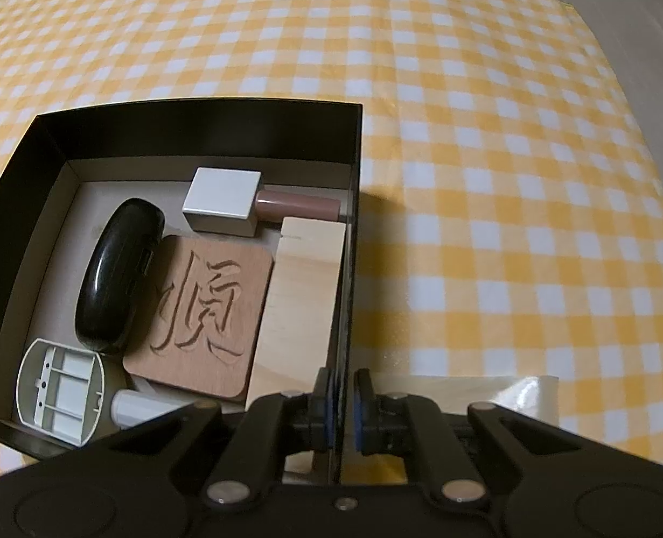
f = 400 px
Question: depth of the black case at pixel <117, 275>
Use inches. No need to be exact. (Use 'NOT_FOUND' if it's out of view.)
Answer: 7 inches

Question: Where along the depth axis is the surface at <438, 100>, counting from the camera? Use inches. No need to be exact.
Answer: 11 inches

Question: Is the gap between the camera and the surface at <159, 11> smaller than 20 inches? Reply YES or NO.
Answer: YES

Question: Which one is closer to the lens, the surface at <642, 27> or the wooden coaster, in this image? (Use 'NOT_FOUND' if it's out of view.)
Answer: the wooden coaster

